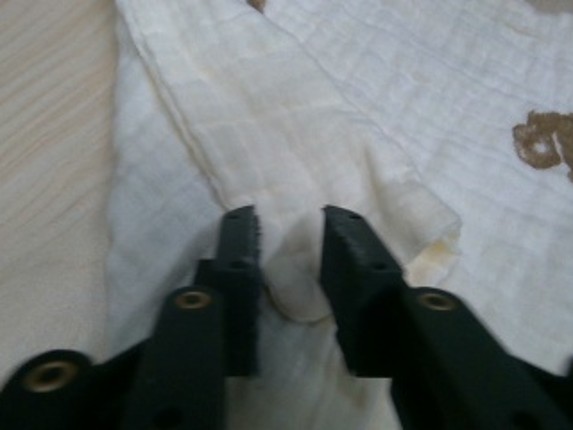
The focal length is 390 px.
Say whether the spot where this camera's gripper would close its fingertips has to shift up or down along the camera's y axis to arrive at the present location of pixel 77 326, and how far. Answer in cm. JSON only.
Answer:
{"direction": "down", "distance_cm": 2.3}

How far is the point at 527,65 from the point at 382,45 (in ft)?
0.20

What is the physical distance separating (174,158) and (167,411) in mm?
74

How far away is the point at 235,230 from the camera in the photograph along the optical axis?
0.09 metres

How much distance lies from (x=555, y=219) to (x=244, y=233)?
0.12 metres

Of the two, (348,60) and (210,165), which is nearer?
(210,165)

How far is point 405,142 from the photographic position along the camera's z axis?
0.470 ft

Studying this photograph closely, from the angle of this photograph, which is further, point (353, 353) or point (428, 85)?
point (428, 85)

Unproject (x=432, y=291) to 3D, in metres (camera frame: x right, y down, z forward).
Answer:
(0.027, 0.014, 0.073)

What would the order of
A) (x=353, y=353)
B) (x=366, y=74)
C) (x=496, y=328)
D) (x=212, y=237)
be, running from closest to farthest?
(x=353, y=353) < (x=212, y=237) < (x=496, y=328) < (x=366, y=74)

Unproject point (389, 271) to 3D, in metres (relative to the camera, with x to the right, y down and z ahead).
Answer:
(0.019, 0.010, 0.074)

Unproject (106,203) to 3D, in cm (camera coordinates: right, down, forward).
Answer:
(-5.3, -0.3, 11.1)

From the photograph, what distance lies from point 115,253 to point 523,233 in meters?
0.13

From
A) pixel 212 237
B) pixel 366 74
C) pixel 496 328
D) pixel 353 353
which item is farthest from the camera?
pixel 366 74

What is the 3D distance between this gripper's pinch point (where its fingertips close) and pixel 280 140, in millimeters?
30

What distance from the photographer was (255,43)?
13.6 centimetres

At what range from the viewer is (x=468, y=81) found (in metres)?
0.16

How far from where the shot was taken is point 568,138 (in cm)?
15.6

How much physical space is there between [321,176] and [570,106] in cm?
12.0

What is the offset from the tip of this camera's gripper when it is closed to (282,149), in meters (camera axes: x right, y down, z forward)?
(-0.002, -0.027, 0.000)

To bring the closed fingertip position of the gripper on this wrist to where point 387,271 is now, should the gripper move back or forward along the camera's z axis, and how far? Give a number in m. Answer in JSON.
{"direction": "back", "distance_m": 0.040}

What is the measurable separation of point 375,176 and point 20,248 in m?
0.10

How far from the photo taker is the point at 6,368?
3.72 inches

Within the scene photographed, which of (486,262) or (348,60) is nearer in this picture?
(486,262)

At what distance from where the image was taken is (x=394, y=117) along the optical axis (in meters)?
0.15

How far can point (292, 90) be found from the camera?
12.5 cm

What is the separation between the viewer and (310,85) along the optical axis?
12.8 centimetres
